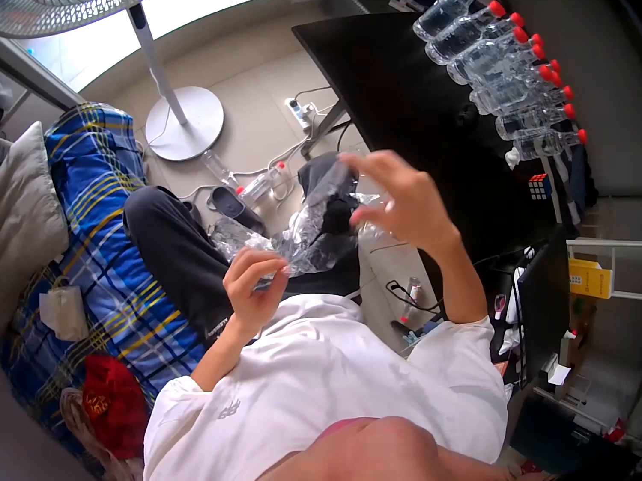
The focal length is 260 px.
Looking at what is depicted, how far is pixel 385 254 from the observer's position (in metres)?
1.238

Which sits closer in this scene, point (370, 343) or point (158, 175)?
point (370, 343)

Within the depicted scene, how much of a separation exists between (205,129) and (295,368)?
987 mm

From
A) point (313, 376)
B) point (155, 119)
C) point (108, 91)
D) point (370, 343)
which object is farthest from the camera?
point (108, 91)

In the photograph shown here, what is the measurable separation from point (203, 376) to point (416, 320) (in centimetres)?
111.2

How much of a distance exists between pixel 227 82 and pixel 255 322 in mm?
1096

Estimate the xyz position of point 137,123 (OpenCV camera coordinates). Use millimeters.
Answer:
(-1198, -793, 1303)

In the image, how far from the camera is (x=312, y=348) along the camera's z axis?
0.452m

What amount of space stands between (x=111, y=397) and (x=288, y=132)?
3.920 feet

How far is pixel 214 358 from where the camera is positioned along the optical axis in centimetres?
38.0

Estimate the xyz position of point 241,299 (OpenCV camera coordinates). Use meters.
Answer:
(-0.101, 0.075, 0.322)

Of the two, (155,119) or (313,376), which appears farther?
(155,119)

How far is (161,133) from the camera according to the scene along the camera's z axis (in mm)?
883

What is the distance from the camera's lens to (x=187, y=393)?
0.349 meters

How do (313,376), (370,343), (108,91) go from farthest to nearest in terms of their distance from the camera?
(108,91)
(370,343)
(313,376)

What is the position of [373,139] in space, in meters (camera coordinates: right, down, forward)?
(0.112, -0.213, 0.518)

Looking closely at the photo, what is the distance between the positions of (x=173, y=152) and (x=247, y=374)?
92.3 cm

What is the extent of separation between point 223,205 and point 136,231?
61.7cm

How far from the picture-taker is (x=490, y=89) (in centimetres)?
45.1

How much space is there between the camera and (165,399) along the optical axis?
0.342m

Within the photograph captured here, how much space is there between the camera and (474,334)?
34.2 centimetres

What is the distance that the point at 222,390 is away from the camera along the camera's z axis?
352mm
